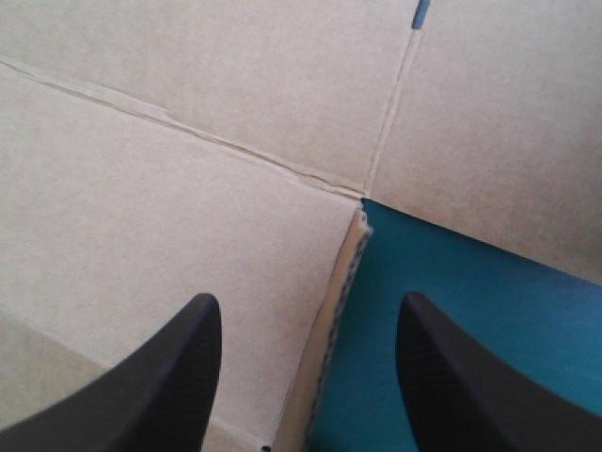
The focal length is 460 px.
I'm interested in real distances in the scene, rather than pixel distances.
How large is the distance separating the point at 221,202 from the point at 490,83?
10.8 centimetres

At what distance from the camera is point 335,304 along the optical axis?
181mm

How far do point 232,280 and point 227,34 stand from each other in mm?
98

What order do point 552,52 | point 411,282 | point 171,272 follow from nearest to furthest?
1. point 552,52
2. point 411,282
3. point 171,272

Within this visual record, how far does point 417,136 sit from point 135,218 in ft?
0.40

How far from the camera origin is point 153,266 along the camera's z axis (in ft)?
0.66

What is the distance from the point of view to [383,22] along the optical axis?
0.16m

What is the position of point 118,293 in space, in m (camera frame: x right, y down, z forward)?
(-0.081, 0.040, 0.208)

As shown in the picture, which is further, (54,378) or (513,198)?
(54,378)

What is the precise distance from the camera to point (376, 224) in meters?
0.17

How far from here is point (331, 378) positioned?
7.33 inches

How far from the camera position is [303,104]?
6.84 inches

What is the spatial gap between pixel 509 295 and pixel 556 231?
26 mm

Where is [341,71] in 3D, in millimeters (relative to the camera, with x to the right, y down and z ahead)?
(15, -48, 168)

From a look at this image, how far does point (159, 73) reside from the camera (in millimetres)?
190

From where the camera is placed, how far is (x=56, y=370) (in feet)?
0.73

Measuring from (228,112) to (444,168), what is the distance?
0.278ft

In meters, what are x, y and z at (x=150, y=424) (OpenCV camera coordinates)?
(-0.023, 0.034, 0.072)

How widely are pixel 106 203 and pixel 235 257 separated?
0.210 ft

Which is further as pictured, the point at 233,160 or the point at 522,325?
the point at 233,160

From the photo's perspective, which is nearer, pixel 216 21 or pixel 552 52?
pixel 552 52

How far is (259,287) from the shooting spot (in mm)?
190

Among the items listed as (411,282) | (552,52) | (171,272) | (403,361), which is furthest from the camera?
(171,272)
